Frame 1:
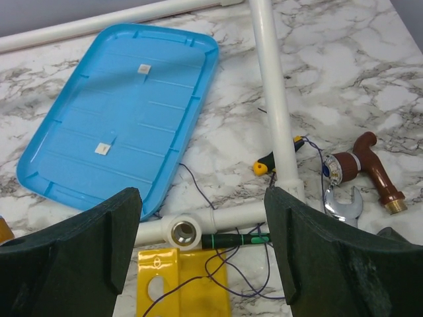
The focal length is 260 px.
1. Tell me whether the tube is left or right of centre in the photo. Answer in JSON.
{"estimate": "right"}
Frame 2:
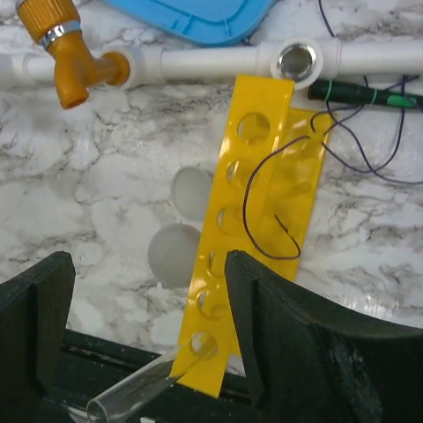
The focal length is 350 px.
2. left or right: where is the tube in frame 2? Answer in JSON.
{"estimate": "left"}
